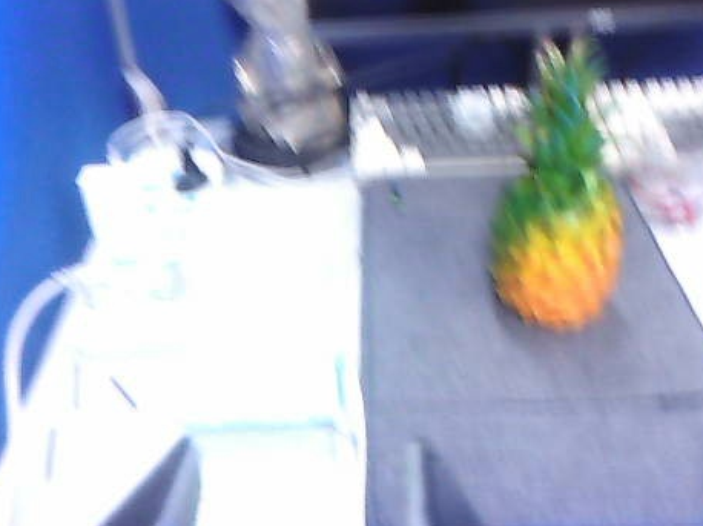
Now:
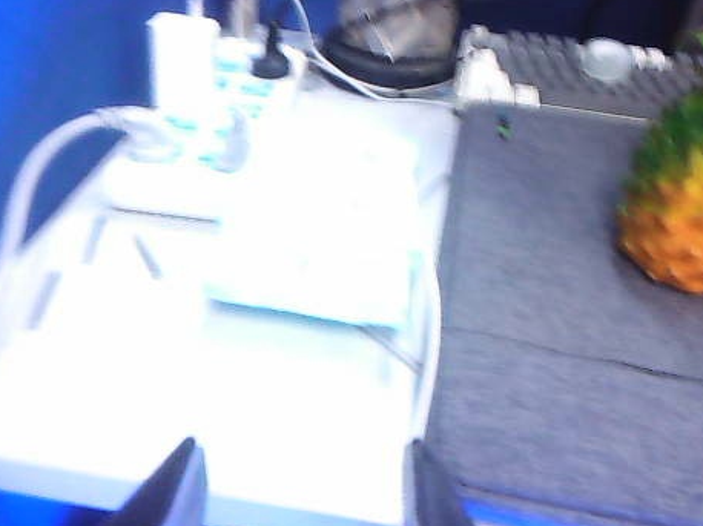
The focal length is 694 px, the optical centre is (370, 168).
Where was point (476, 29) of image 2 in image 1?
[360, 97]
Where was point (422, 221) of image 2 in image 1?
[343, 301]
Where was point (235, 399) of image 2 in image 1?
[220, 504]
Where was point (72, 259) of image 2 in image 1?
[64, 411]
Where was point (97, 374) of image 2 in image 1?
[108, 510]
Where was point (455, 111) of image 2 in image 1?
[355, 184]
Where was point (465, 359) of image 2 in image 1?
[388, 430]
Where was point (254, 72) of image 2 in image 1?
[176, 187]
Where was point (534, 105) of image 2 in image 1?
[420, 168]
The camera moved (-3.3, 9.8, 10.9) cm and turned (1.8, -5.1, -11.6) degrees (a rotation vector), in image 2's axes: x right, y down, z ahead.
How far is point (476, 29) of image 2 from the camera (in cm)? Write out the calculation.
Same point in image 1: (360, 97)
Lens distortion: small
Without the rotation = (360, 97) rotated by (-1.8, 5.1, 11.6) degrees = (434, 124)
Disparity in y = 124 - 29 = 95 px
Pixels from centre = 124 - 168 = -44 px
Depth = (focal length * move down - pixels from centre * move ahead) / disparity = (694 * 9.8 - (-44) * 10.9) / 95 = (6801.2 - (-479.6)) / 95 = 7280.8 / 95 = 76.6 cm
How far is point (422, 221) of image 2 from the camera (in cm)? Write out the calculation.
Same point in image 1: (343, 301)
Lens distortion: small
Without the rotation = (343, 301) rotated by (-1.8, 5.1, 11.6) degrees = (376, 321)
Disparity in y = 321 - 221 = 100 px
Pixels from centre = 321 - 168 = 153 px
Depth = (focal length * move down - pixels from centre * move ahead) / disparity = (694 * 9.8 - 153 * 10.9) / 100 = (6801.2 - 1667.7) / 100 = 5133.5 / 100 = 51.3 cm
